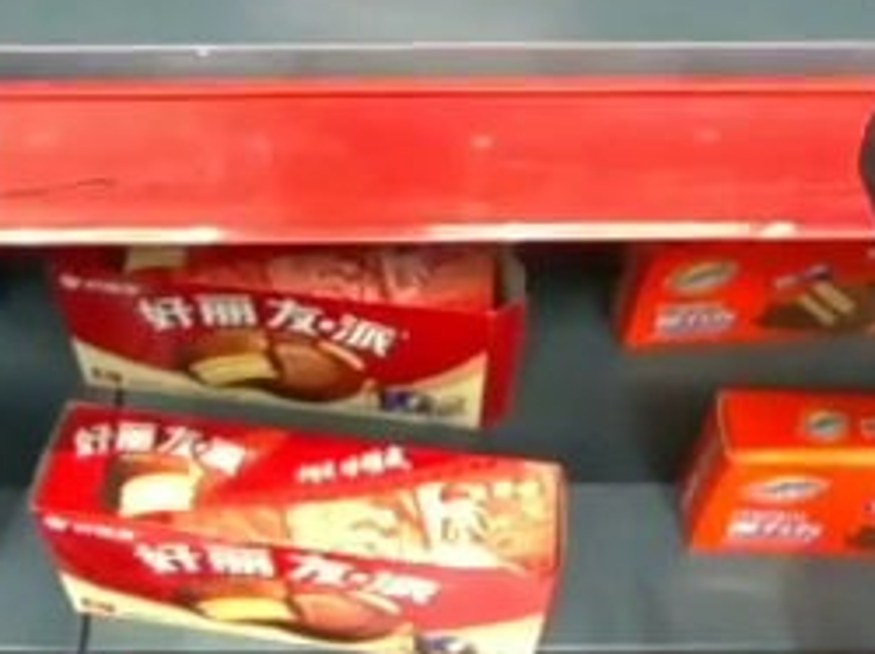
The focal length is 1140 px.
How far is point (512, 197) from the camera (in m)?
0.278
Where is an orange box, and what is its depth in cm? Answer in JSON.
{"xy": [834, 473], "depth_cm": 56.0}
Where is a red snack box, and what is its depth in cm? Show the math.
Location: (267, 533)
Endpoints: (31, 504), (556, 571)
Apparent size = √((556 − 31)² + (571 − 504)²) = 529 px
Actual size ≈ 24.2 cm
Depth = focal length × actual size ÷ apparent size = 1140 × 24.2 ÷ 529 = 52.2 cm
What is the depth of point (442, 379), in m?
0.636
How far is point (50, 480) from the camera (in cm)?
53.8
